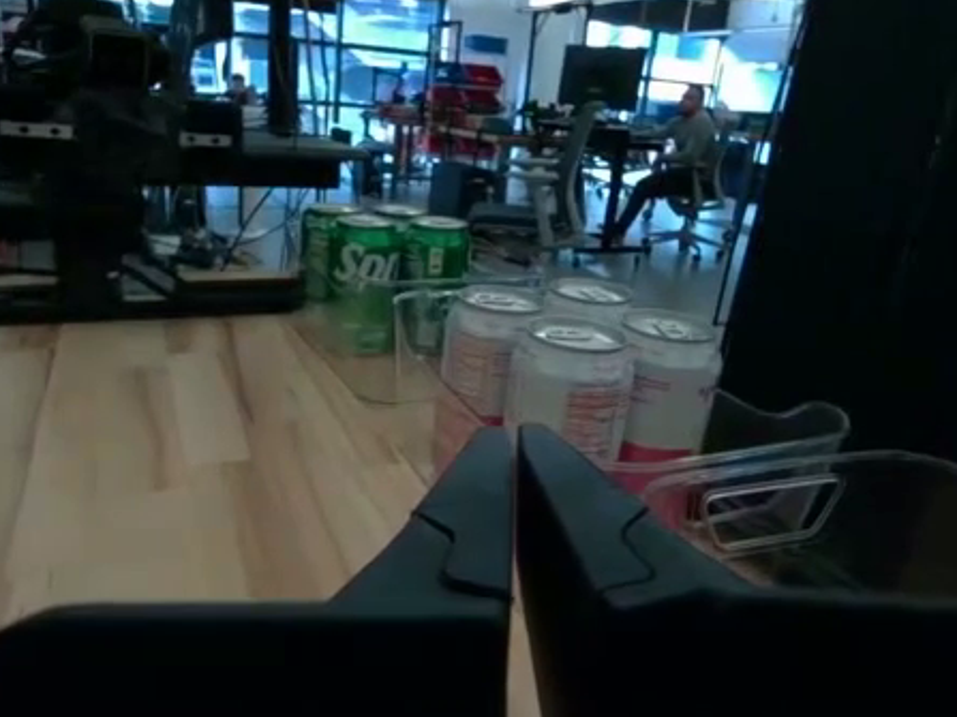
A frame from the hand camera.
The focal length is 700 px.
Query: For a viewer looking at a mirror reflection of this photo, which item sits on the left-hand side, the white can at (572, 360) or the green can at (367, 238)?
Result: the white can
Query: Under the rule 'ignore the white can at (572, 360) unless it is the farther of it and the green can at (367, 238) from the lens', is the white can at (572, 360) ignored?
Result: yes
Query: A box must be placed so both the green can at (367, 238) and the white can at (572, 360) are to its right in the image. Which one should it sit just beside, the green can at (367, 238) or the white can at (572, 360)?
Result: the green can
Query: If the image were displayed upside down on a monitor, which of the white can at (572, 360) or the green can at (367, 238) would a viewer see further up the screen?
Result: the white can
